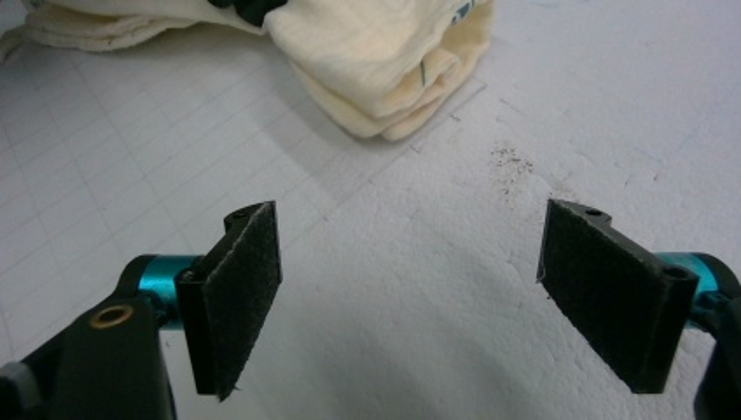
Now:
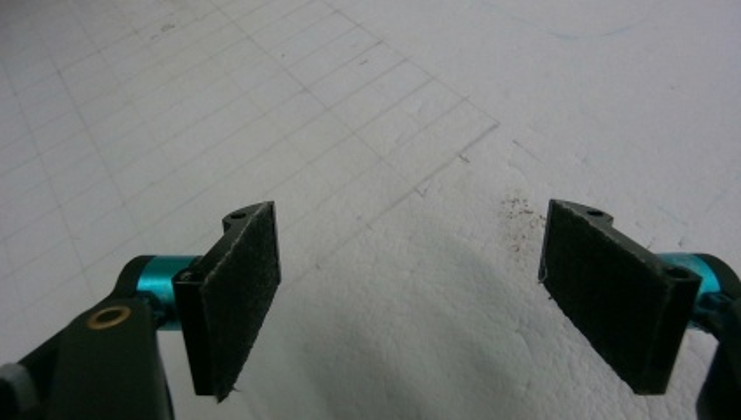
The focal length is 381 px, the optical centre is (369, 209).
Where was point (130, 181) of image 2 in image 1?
[149, 158]
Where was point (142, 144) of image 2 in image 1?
[158, 125]
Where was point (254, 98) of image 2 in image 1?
[259, 79]
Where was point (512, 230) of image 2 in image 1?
[503, 177]
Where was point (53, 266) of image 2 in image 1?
[84, 236]
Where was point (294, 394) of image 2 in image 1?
[311, 328]
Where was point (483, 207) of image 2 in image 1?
[475, 159]
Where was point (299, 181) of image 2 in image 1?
[305, 147]
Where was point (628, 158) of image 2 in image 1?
[607, 108]
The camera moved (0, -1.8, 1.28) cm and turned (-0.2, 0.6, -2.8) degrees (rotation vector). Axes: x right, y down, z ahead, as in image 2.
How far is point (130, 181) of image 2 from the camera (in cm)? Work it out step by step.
Same point in image 1: (149, 158)
Lens distortion: small
Without the rotation = (149, 158) rotated by (0.2, -0.6, 2.8) degrees = (146, 145)
Shift in y = 145 - 181 = -36 px
Pixels from centre = 145 - 209 = -64 px
Depth = (focal length × move down - pixels from centre × move ahead) / shift = (381 × (-1.8) - (-64) × 1.28) / (-36) = (-685.8 - (-81.92)) / (-36) = -603.88 / (-36) = 16.8 cm
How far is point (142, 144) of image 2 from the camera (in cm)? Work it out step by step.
Same point in image 1: (158, 125)
Lens distortion: small
Without the rotation = (158, 125) rotated by (0.2, -0.6, 2.8) degrees = (157, 113)
Shift in y = 113 - 144 = -31 px
Pixels from centre = 113 - 209 = -96 px
Depth = (focal length × move down - pixels from centre × move ahead) / shift = (381 × (-1.8) - (-96) × 1.28) / (-31) = (-685.8 - (-122.88)) / (-31) = -562.92 / (-31) = 18.2 cm
